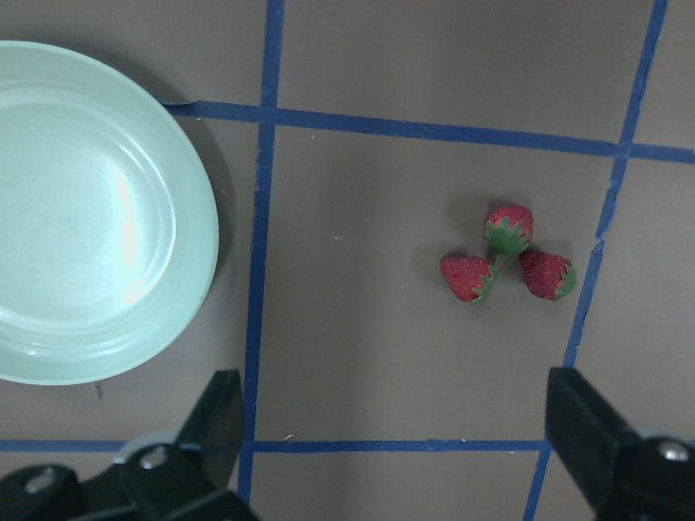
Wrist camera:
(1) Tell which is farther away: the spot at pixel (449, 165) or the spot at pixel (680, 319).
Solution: The more distant is the spot at pixel (680, 319).
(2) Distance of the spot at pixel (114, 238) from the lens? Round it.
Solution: Close to 31cm.
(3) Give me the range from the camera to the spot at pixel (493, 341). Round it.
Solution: Maybe 38cm.
